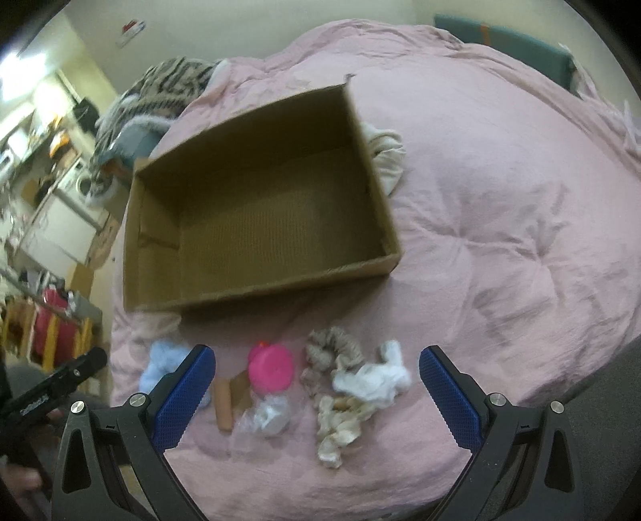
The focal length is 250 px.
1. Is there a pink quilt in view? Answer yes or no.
yes
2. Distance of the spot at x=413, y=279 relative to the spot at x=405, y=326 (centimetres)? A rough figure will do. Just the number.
5
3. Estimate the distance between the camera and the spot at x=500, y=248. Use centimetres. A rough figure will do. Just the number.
21
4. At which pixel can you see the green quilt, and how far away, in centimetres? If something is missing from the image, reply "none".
none
